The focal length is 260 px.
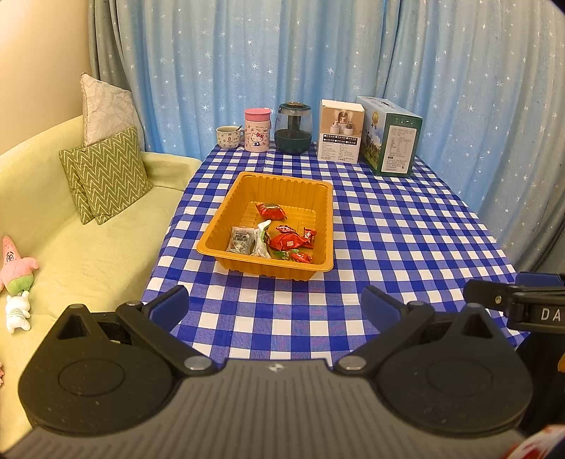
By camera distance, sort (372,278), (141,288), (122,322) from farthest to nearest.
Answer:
(141,288) > (372,278) > (122,322)

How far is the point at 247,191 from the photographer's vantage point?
1.994ft

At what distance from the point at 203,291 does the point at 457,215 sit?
2.218 feet

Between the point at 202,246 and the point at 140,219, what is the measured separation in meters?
0.845

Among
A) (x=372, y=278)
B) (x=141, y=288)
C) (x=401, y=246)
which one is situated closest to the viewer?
(x=372, y=278)

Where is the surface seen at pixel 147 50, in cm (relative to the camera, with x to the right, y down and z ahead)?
(-65.2, -88.0, 101.1)

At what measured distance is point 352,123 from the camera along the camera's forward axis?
2.459ft

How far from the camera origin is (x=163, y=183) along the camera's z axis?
1.324m

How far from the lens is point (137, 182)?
47.13 inches

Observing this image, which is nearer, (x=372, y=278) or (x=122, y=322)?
(x=122, y=322)

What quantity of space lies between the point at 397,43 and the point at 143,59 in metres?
1.236

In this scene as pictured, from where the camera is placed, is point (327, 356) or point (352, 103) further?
point (352, 103)

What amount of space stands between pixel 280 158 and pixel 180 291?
75.8 centimetres

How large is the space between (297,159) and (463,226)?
55.0 cm

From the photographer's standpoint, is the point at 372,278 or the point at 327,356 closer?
the point at 327,356

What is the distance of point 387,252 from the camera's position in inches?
19.86

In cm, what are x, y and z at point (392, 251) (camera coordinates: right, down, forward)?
(24.4, 5.9, 50.5)

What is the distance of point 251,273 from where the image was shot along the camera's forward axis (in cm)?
45.1

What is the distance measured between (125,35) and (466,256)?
67.66 inches

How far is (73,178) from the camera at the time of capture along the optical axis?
96.2 cm

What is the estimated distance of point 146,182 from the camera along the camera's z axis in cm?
125.9

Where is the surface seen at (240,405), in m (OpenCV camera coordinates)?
(-0.007, 0.039, 0.046)

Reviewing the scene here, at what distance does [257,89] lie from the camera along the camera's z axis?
3.426 ft
